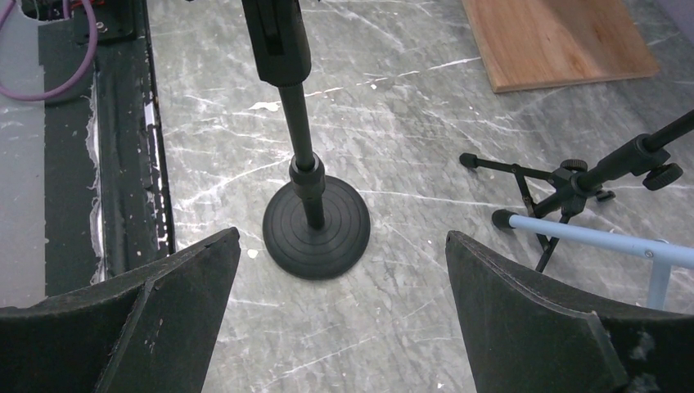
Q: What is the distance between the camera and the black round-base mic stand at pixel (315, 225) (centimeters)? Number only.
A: 34.4
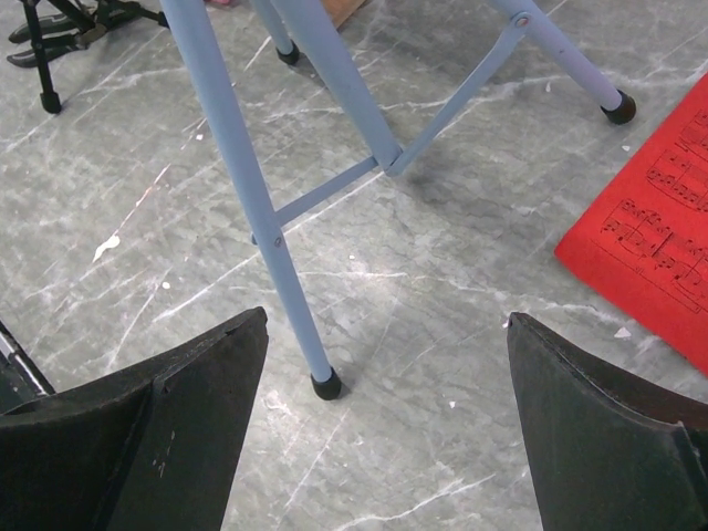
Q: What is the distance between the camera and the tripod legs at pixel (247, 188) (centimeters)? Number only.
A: 21.6
